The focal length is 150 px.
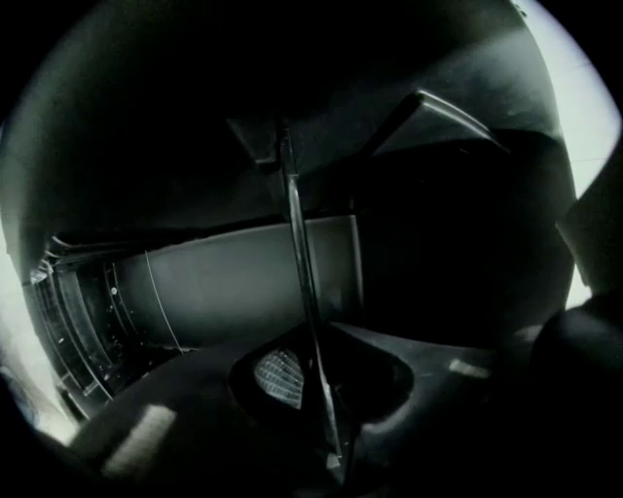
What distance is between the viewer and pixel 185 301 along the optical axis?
10.05 inches
